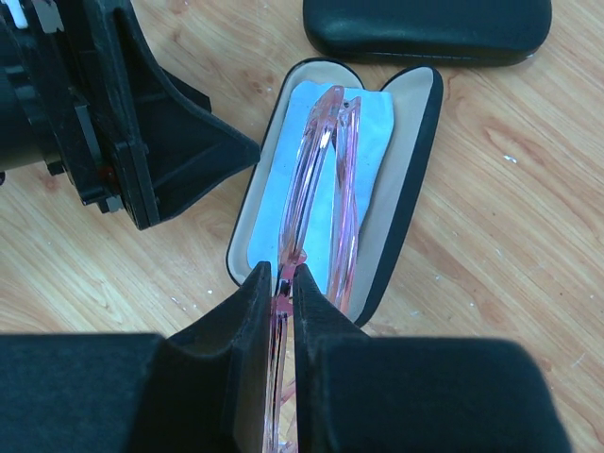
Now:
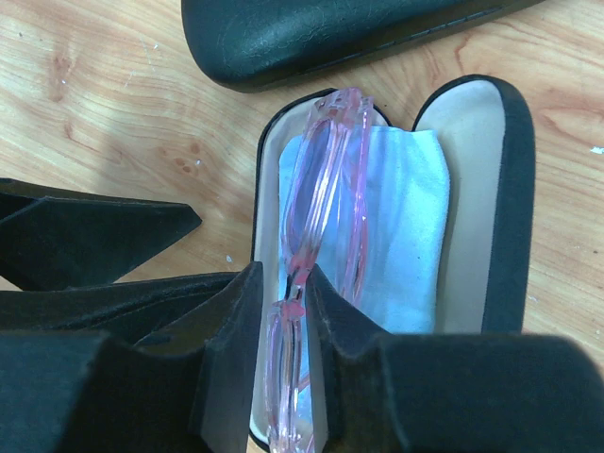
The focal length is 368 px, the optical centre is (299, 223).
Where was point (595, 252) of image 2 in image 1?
[494, 214]
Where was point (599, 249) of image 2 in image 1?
[496, 213]
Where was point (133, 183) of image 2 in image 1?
[215, 87]
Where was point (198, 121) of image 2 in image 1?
[278, 63]
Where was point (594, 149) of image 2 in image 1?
[505, 156]
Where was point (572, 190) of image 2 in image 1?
[490, 175]
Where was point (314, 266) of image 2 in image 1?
moved
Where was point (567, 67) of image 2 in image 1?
[502, 108]
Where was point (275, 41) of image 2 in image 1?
[358, 28]
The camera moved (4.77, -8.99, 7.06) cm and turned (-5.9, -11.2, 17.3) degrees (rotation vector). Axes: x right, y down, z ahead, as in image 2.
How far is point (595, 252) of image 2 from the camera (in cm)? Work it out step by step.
Match in image 1: (494, 214)
Lens distortion: small
Without the rotation = (494, 214) rotated by (5.9, 11.2, -17.3) degrees = (582, 94)
Parallax in y = 94 - 252 = -158 px
Pixels from centre = 94 - 223 = -129 px
Depth = (focal length * move down - pixels from centre * move ahead) / parallax = (368 * (-8.99) - (-129) * 7.06) / (-158) = (-3308.32 - (-910.74)) / (-158) = -2397.58 / (-158) = 15.2 cm
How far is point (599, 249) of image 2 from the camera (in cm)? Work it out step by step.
Match in image 1: (496, 213)
Lens distortion: small
Without the rotation = (496, 213) rotated by (5.9, 11.2, -17.3) degrees = (584, 92)
Parallax in y = 92 - 249 = -157 px
Pixels from centre = 92 - 223 = -131 px
Depth = (focal length * move down - pixels from centre * move ahead) / parallax = (368 * (-8.99) - (-131) * 7.06) / (-157) = (-3308.32 - (-924.86)) / (-157) = -2383.46 / (-157) = 15.2 cm
